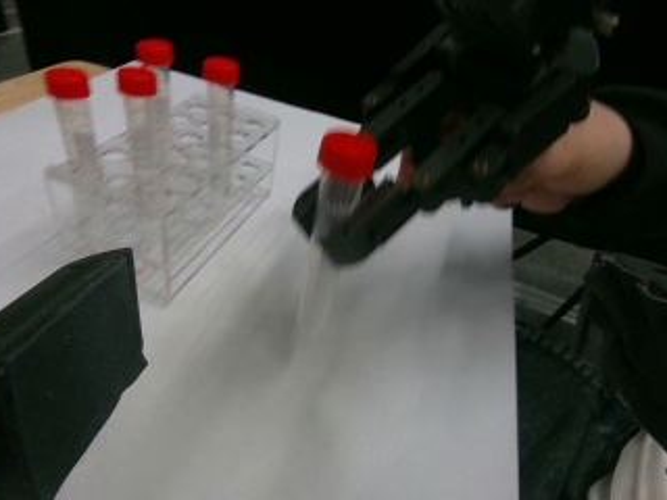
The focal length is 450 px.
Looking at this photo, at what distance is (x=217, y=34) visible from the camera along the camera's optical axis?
44.26 inches

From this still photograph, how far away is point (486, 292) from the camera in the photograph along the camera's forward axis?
0.35 meters

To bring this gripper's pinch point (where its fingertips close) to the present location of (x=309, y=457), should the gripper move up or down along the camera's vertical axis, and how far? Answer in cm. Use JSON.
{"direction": "down", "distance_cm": 9.6}

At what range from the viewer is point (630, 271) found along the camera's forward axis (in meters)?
0.08

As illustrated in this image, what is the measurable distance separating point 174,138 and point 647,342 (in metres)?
0.30

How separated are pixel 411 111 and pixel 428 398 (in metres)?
0.16

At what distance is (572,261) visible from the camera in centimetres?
148.4

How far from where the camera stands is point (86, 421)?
70 mm

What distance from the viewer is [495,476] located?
0.23 meters

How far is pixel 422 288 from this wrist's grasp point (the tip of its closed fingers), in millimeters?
234

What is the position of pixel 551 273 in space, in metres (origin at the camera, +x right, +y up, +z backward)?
(0.669, -0.074, -1.421)

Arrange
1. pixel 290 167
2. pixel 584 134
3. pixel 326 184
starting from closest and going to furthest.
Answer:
pixel 326 184
pixel 584 134
pixel 290 167

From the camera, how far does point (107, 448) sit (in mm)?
207

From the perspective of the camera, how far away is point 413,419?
0.821 ft

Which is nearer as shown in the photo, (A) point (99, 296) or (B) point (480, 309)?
(A) point (99, 296)

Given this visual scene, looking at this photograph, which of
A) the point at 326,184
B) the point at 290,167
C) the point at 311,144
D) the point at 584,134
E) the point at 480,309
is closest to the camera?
the point at 326,184

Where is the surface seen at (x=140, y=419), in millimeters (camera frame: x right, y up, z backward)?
(-97, -85, -221)

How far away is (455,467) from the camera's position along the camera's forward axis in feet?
0.76

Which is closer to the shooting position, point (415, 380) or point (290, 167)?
point (415, 380)

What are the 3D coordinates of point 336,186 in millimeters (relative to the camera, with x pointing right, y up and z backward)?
(1, 24, -173)

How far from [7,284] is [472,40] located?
0.29m

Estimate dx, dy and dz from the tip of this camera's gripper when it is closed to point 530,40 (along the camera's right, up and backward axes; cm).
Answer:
(6.9, 8.6, -6.0)

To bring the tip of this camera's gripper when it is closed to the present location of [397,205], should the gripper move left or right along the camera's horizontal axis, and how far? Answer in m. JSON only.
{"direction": "right", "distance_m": 0.019}

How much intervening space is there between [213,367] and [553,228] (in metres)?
1.31

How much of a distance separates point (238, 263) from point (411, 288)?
12.8 cm

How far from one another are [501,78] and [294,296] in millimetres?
185
